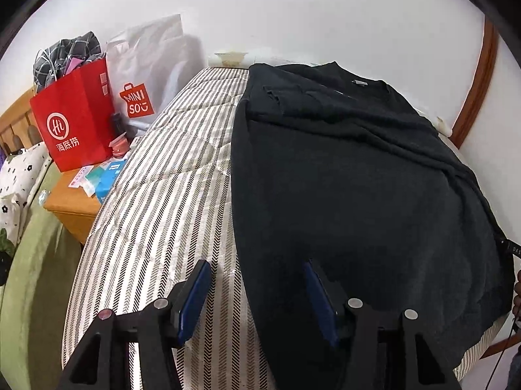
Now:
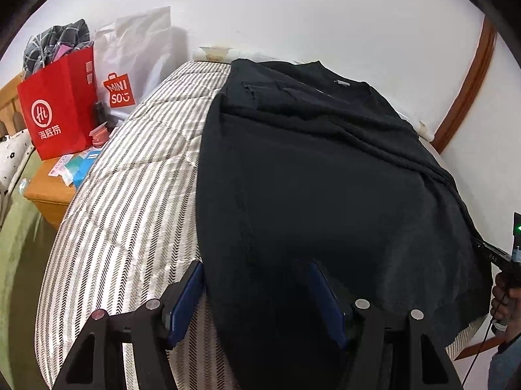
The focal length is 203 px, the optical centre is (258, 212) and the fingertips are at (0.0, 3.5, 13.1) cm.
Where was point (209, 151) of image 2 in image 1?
[239, 159]
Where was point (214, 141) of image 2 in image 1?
[243, 148]
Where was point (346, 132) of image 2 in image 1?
[371, 134]
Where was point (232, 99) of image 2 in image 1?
[256, 105]
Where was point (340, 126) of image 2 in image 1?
[365, 128]
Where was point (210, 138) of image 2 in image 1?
[239, 145]
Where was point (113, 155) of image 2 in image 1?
[139, 166]
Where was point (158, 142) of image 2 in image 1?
[185, 151]
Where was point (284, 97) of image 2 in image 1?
[308, 101]
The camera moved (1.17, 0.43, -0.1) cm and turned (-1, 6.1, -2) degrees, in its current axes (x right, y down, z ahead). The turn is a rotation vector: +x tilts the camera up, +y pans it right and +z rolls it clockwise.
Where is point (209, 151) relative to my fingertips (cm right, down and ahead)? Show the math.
In image 1: (239, 159)
Lens distortion: too large to triangulate
Depth ~ 16.0 cm
Right of the camera ~ -4.1 cm
Down from the camera ~ -5.1 cm
From the fingertips = (right, down, depth) - fingertips = (-4.1, -5.1, 16.0) - (0.0, 3.5, 13.1) = (-4.1, -8.6, 2.9) cm
Would the fingertips close on that exact spot? no
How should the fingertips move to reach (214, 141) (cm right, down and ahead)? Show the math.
In image 1: (243, 148)
Lens distortion: too large to triangulate
Depth ~ 16.8 cm
Right of the camera ~ -3.9 cm
Down from the camera ~ -6.3 cm
From the fingertips = (right, down, depth) - fingertips = (-3.9, -6.3, 16.8) - (0.0, 3.5, 13.1) = (-3.9, -9.8, 3.7) cm
Would the fingertips close on that exact spot? no
